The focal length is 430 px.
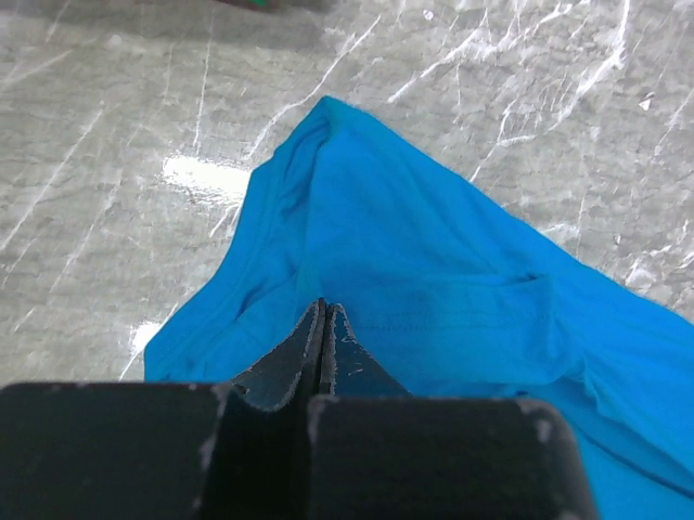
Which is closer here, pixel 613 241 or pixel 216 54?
pixel 216 54

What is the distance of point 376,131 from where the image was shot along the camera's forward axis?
27.0cm

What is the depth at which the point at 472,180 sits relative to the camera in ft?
0.981

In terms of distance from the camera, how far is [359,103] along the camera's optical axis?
0.286m

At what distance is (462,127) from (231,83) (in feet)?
0.522

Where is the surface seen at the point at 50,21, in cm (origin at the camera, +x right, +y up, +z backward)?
(-18.2, 14.9, -25.9)

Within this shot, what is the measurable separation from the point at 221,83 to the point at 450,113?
15.5cm

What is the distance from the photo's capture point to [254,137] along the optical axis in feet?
0.912

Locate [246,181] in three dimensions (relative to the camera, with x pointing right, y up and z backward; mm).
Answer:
(-65, 53, -279)

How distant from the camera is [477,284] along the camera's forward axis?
0.905 feet

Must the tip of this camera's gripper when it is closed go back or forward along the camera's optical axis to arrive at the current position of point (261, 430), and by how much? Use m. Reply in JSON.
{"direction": "back", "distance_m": 0.104}

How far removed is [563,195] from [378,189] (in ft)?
0.471

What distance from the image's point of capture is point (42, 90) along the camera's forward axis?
0.260 m

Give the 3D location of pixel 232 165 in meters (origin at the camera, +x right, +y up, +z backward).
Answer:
(-0.074, 0.064, -0.277)

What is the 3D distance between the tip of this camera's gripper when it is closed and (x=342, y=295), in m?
0.122

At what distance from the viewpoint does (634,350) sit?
0.304 metres

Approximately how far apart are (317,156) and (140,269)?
0.135 metres

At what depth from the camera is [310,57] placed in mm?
281

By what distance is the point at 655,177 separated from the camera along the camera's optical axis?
0.318m

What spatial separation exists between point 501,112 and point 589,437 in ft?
0.793

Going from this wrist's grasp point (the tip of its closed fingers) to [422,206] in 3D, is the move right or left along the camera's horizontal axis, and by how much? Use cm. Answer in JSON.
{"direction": "right", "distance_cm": 5.5}

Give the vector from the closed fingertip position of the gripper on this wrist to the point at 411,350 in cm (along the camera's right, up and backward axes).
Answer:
(4.9, -3.9, -12.5)

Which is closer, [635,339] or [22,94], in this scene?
[22,94]

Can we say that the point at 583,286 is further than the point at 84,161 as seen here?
Yes

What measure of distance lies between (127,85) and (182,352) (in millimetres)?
173
